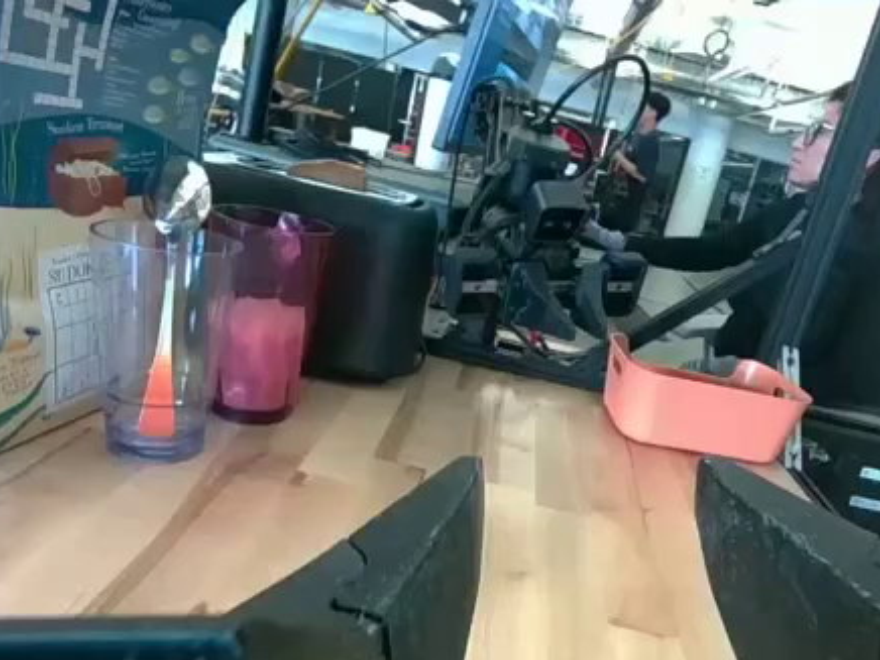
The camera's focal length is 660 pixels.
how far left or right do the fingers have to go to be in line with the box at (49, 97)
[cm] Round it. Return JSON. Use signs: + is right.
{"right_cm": -28}

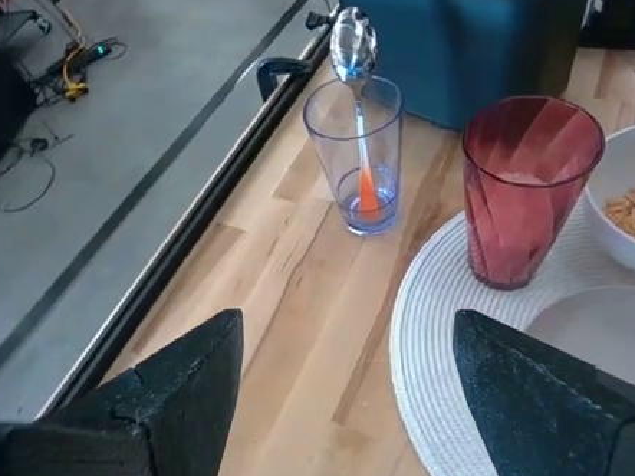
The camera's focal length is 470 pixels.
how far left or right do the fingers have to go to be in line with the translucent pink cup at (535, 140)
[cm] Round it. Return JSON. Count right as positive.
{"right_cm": 16}

